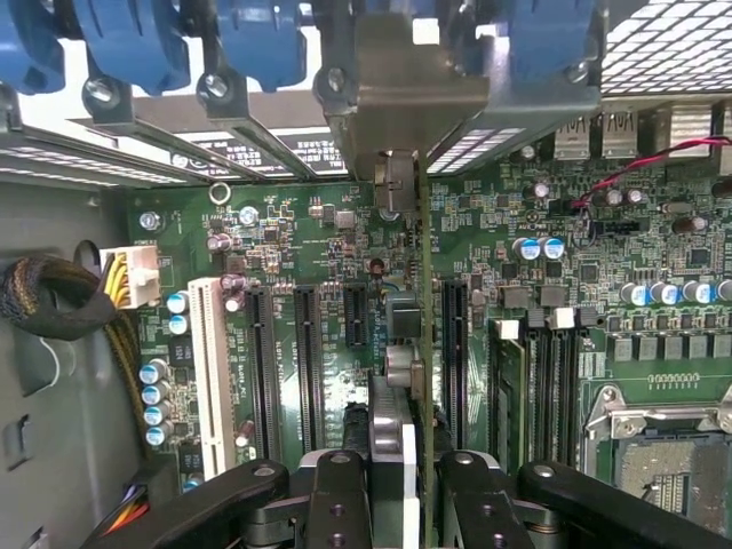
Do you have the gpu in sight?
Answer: Yes
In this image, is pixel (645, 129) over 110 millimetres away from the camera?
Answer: Yes
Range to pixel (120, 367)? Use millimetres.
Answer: 189 millimetres
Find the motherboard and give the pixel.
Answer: (286, 253)
